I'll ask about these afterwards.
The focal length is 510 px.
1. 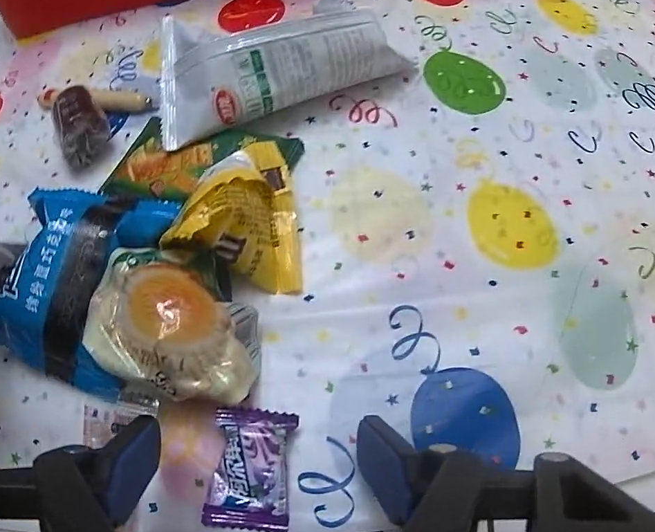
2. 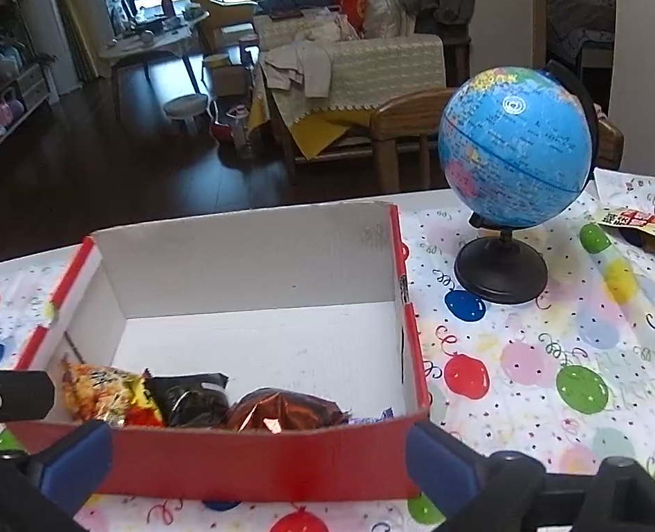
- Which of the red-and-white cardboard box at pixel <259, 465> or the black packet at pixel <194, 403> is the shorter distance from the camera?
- the red-and-white cardboard box
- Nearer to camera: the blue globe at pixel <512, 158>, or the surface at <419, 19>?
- the blue globe at pixel <512, 158>
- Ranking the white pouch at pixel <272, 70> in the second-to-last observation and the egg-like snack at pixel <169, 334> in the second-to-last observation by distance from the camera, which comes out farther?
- the white pouch
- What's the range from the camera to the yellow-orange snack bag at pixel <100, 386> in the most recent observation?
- approx. 33.5 cm
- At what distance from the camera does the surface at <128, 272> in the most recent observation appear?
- approx. 45.6 cm
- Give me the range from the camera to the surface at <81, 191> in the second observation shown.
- approx. 242.6 cm
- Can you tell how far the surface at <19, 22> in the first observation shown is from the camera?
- approx. 30.9 cm
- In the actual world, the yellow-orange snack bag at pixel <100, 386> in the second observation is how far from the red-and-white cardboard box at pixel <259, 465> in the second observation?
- approx. 13.7 cm
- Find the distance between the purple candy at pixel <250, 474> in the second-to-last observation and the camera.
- approx. 15.9 cm
